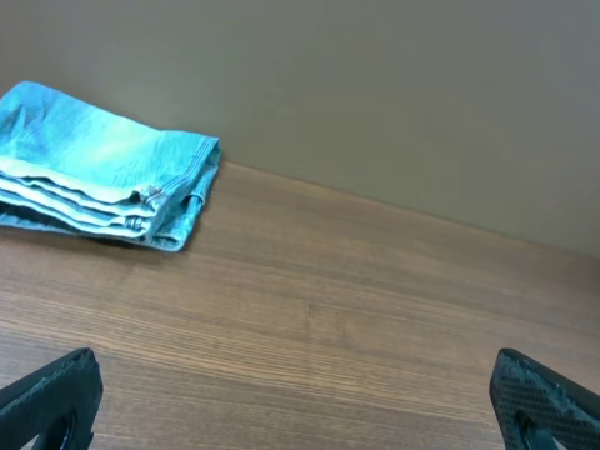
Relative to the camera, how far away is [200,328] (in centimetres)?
32.4

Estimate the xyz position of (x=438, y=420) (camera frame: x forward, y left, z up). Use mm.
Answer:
(316, -108, -154)

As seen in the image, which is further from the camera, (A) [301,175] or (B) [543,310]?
(A) [301,175]

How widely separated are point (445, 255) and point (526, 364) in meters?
0.498

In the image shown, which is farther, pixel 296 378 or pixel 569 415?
pixel 296 378

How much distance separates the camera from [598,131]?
0.567m

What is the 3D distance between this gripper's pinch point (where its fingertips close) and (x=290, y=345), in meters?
0.251

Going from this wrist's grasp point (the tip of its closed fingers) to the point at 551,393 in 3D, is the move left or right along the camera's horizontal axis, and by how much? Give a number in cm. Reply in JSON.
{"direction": "right", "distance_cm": 4.7}

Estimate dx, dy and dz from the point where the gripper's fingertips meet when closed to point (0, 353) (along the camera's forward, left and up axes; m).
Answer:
(0.161, 0.190, -0.048)

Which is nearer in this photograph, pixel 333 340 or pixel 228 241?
pixel 333 340

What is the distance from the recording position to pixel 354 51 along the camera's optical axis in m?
0.513

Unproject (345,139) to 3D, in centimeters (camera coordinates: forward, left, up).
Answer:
(57.9, -6.5, 12.2)

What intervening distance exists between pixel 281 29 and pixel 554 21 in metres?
0.332

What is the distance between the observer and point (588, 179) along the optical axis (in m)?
0.609

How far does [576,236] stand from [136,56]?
72.6cm

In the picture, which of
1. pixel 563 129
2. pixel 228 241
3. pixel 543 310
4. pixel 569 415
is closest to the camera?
pixel 569 415

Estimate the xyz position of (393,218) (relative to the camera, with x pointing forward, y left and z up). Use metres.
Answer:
(0.606, -0.139, 0.010)

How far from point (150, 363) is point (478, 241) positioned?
1.699 feet

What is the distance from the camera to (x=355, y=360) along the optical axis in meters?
0.345

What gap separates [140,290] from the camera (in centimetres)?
33.9

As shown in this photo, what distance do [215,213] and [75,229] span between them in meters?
0.153

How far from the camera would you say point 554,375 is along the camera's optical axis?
0.077m

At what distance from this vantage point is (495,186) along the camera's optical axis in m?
0.617

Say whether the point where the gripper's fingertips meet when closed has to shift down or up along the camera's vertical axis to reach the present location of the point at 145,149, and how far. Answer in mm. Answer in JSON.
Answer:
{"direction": "up", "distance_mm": 126}

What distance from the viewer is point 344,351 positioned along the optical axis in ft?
1.148

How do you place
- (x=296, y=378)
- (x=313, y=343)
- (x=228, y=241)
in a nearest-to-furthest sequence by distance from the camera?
(x=296, y=378) → (x=313, y=343) → (x=228, y=241)

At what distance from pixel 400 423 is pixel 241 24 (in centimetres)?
46.5
